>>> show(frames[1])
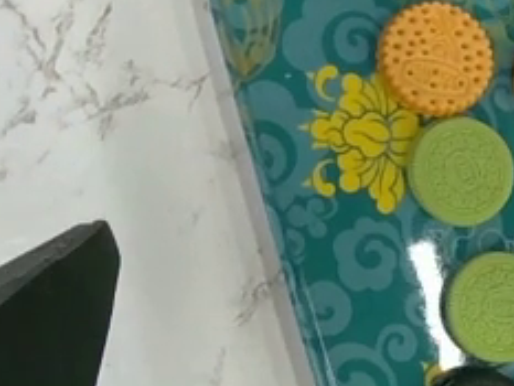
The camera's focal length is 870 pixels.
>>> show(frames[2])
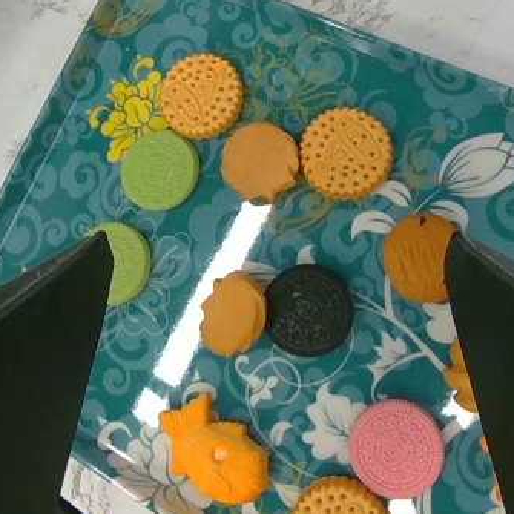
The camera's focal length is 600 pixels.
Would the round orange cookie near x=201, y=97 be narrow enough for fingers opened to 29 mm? nope
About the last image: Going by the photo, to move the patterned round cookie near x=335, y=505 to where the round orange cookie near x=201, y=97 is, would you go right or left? left
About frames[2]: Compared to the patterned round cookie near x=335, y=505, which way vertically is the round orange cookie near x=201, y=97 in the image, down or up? up
